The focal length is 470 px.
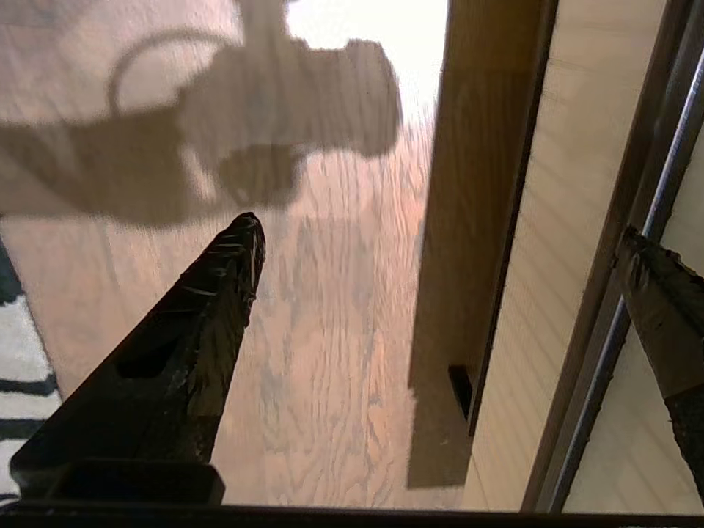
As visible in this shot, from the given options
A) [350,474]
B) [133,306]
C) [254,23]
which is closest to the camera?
[254,23]

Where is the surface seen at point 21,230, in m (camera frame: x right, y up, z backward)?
(-0.296, 0.030, -0.458)

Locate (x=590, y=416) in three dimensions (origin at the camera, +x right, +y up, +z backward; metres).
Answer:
(0.118, -0.075, -0.223)

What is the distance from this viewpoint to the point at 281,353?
54.3 centimetres

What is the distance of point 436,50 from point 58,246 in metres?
0.39

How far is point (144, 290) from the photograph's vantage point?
1.623 ft

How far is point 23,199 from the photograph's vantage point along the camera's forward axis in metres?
0.45

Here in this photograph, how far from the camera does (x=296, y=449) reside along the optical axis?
2.026 ft

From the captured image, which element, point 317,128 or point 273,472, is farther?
point 273,472

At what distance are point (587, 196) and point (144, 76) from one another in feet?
1.17

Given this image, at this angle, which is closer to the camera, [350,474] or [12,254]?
[12,254]

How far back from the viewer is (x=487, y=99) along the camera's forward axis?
420 millimetres

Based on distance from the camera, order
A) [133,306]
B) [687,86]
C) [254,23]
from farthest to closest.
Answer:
[133,306], [254,23], [687,86]

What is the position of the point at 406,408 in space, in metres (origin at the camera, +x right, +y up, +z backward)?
(0.071, -0.182, -0.594)

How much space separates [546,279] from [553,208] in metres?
0.05

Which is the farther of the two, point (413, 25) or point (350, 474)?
point (350, 474)

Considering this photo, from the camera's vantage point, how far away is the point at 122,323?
510 mm

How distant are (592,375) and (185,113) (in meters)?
0.37

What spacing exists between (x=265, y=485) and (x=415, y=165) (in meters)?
0.47

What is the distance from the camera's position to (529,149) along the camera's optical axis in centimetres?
32.4

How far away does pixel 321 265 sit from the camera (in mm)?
493

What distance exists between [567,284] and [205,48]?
1.089 ft

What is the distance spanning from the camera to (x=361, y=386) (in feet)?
1.88
